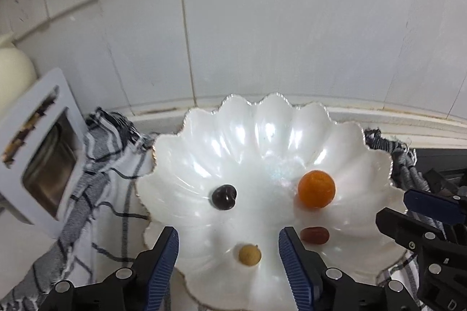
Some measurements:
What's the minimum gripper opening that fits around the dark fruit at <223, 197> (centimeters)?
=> Around 2.7 centimeters.
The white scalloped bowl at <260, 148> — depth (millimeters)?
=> Around 300 millimeters.
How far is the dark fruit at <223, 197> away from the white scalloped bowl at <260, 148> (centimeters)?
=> Around 9.9 centimeters.
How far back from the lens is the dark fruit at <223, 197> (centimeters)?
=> Around 23.7 centimeters.
